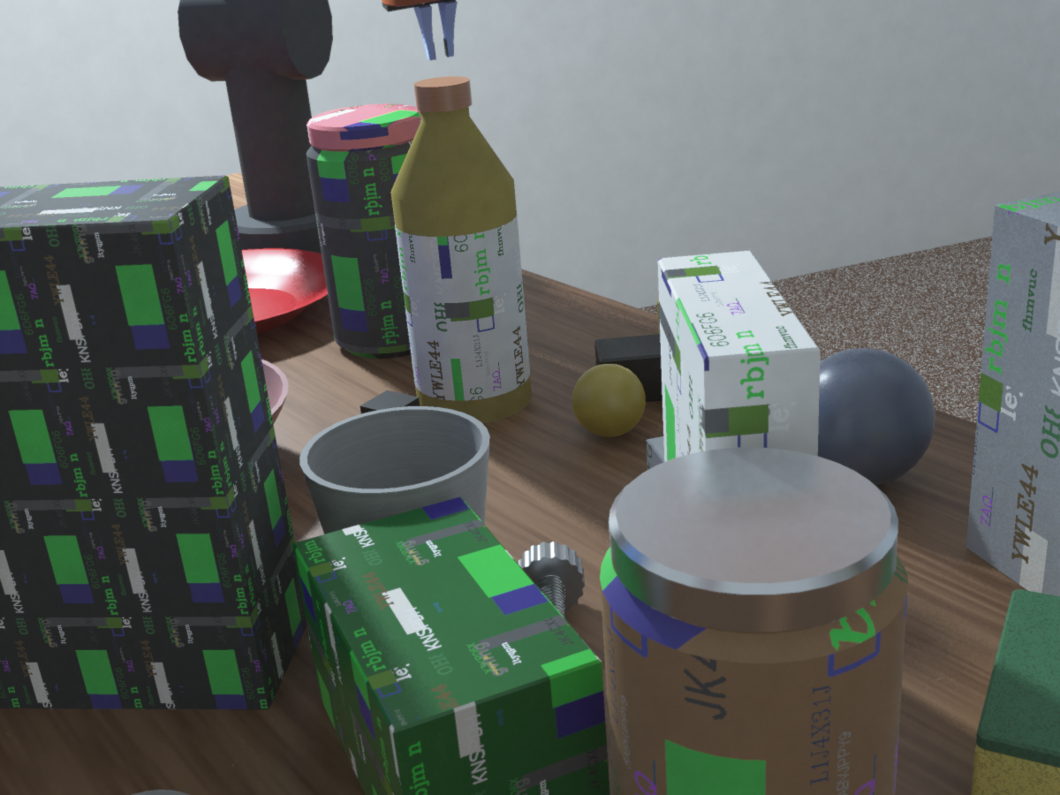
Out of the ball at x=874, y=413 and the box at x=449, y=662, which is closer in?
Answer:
the box
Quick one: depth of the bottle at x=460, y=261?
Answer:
0.650 meters
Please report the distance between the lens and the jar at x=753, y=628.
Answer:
0.301 meters
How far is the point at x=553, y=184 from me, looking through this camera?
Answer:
3.189 meters
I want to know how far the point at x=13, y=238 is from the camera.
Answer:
0.395 meters
